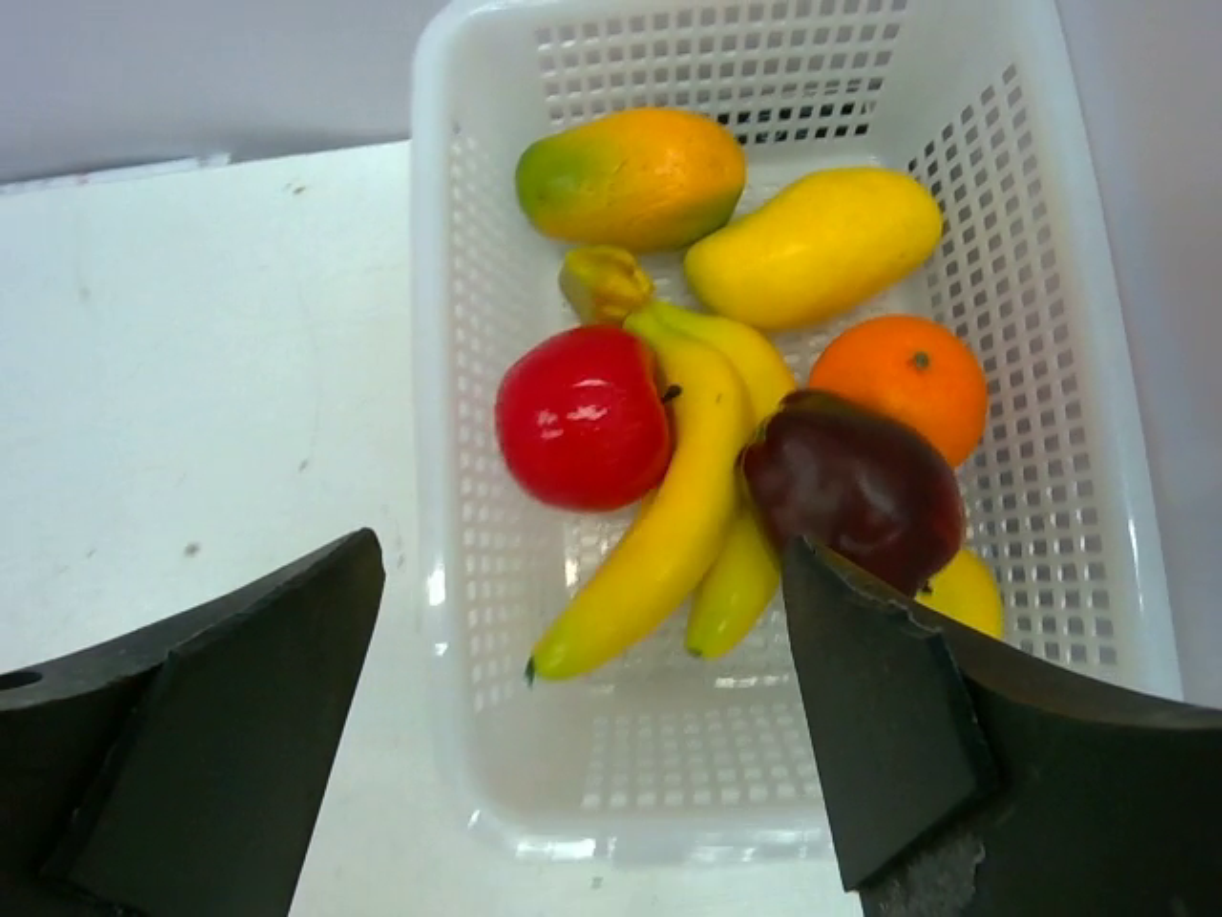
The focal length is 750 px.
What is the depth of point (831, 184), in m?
0.345
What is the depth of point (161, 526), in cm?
39.5
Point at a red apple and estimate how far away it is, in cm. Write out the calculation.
Pixel: (583, 417)
Edge pixels: (561, 335), (601, 510)
Span in the image = √((601 - 561)² + (510 - 335)²) = 180 px
Real span ≈ 7.6 cm
Depth = focal length · real span / span in the image = 750 · 7.6 / 180 = 31.7 cm
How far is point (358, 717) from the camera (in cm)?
37.5
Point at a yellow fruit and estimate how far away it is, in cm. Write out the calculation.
Pixel: (812, 245)
Edge pixels: (717, 313), (919, 185)
Span in the image = √((919 - 717)² + (313 - 185)²) = 239 px
Real span ≈ 11.0 cm
Depth = focal length · real span / span in the image = 750 · 11.0 / 239 = 34.5 cm
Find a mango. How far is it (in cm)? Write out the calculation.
Pixel: (631, 176)
Edge pixels: (516, 180), (745, 180)
Span in the image = 745 - 516 = 229 px
Real span ≈ 10.7 cm
Depth = focal length · real span / span in the image = 750 · 10.7 / 229 = 35.0 cm
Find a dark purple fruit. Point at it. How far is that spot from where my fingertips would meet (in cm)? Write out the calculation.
Where the fingertips would meet: at (579, 553), depth ≈ 14.9 cm
Dark purple fruit: at (854, 488), depth ≈ 25.5 cm
Forward = object depth - fingertip depth = 25.5 - 14.9 = 10.6 cm
Right of the fingertips ≈ 8.9 cm
Down from the fingertips ≈ -1.0 cm
Total distance = √(forward² + right² + down²) = √(10.6² + 8.9² + (-1.0)²) = 13.9 cm
